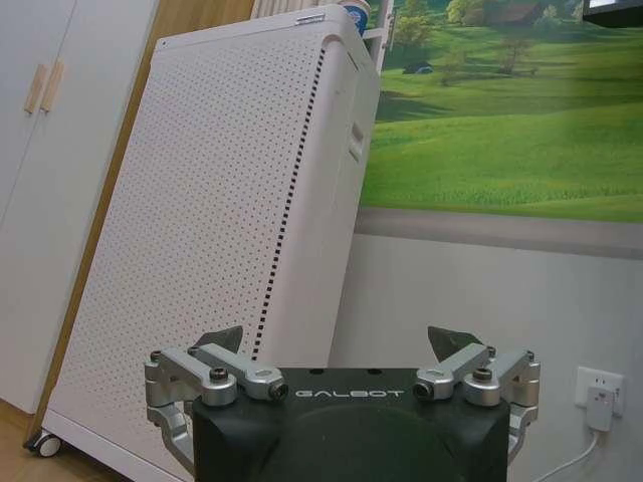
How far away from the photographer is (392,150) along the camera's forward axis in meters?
1.195

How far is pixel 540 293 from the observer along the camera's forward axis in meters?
0.939

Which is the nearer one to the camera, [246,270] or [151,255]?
[246,270]

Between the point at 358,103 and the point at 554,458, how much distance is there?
35.48 inches

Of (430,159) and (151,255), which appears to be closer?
(151,255)

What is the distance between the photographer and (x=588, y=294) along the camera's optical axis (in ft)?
2.938

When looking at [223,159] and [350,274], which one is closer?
[223,159]

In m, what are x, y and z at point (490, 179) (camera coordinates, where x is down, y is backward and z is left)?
(-0.177, -1.049, -0.465)

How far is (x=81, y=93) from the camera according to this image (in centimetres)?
110.6

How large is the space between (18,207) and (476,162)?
1.295 meters

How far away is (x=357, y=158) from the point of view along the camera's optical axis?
93.9 cm

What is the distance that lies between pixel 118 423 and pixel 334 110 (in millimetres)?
773

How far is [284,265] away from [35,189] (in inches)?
33.32

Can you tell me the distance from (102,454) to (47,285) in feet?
1.455

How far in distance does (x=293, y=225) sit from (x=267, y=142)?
18.7cm

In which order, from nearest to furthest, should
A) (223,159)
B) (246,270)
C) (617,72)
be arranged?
(246,270) < (223,159) < (617,72)

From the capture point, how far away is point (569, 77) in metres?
1.019

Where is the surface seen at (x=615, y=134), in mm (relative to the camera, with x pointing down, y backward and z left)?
(-270, -944, -723)

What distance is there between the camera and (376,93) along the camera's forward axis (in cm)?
99.5

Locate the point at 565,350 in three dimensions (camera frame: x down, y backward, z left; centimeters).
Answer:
(24.2, -89.1, -56.6)

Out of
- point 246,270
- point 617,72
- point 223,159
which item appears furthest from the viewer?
point 617,72

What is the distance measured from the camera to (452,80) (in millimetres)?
1160

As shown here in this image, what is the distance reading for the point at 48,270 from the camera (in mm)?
988
